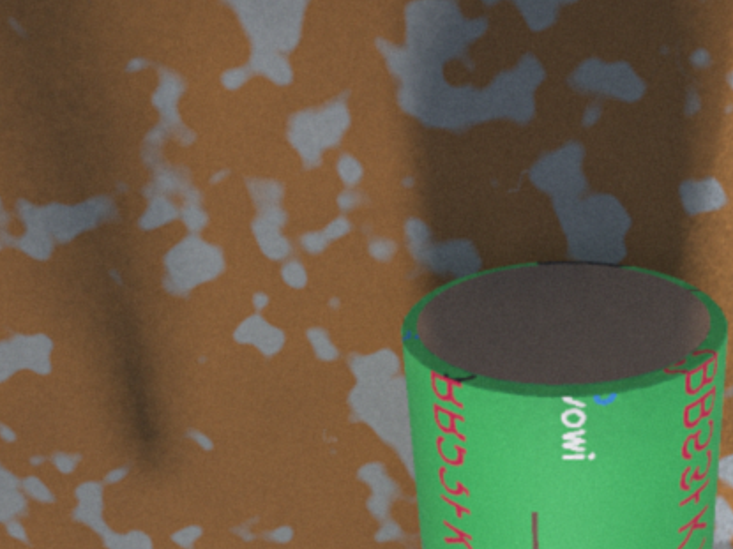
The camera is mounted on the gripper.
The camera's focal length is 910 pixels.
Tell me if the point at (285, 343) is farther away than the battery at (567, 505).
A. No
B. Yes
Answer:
B
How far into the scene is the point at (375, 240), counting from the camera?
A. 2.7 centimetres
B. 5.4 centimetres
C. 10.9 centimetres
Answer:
C
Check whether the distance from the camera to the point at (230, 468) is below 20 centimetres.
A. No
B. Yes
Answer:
B
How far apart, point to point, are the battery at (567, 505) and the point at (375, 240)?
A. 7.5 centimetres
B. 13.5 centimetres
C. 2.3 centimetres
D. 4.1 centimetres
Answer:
D
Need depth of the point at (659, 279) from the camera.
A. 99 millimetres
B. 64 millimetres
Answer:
A
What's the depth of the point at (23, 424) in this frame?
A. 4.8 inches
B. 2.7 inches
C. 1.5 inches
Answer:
A
